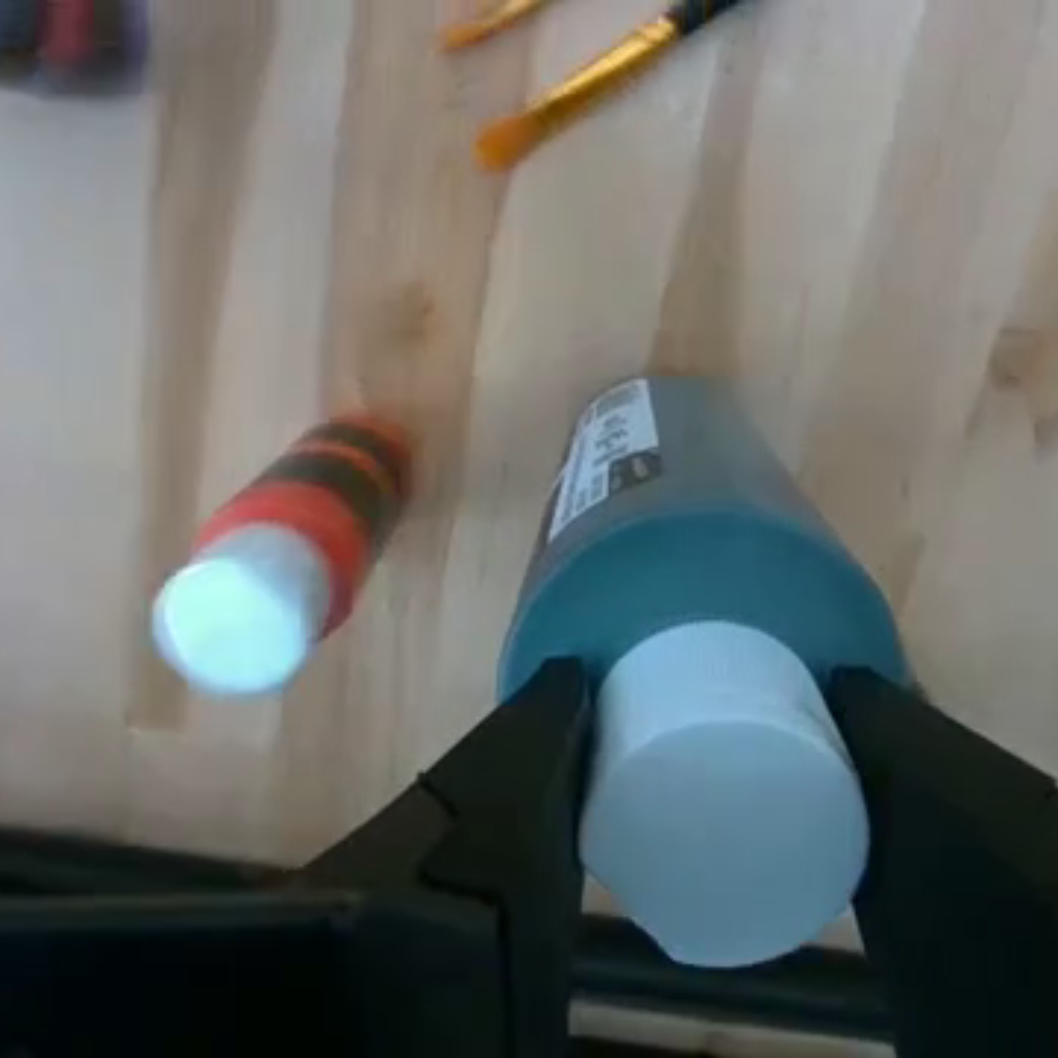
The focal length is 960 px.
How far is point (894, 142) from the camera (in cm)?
23.6
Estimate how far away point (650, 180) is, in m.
0.24
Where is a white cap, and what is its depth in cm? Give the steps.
Position in the image: (724, 806)
Endpoints: (642, 644), (779, 952)
Apparent size = sqrt((779 - 642)**2 + (952 - 644)**2) = 337 px
Real size ~ 3.2 cm
Depth = focal length * real size / apparent size = 960 * 3.2 / 337 = 9.1 cm
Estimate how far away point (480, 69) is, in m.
0.23
